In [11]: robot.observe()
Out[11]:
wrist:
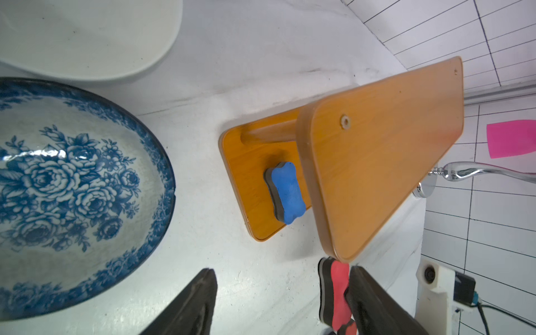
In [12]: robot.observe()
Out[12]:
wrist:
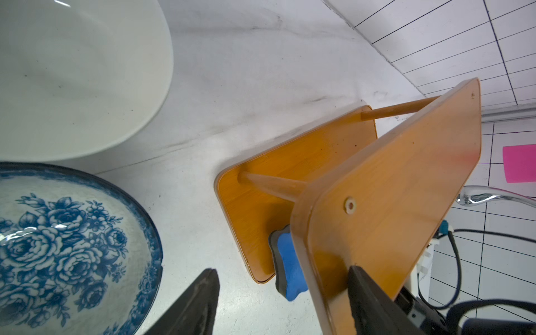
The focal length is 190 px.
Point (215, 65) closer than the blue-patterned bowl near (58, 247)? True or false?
false
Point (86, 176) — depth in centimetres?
10.4 cm
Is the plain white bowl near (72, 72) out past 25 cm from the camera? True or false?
false
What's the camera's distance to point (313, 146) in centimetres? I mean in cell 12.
26.4 cm
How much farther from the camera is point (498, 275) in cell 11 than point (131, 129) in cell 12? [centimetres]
39.3 cm
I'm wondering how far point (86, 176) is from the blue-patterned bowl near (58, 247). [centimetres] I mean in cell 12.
7.1 cm
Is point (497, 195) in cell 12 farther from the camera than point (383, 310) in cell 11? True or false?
true
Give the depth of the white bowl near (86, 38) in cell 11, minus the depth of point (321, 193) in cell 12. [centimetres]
6.2 cm
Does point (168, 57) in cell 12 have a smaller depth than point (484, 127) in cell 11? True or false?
true
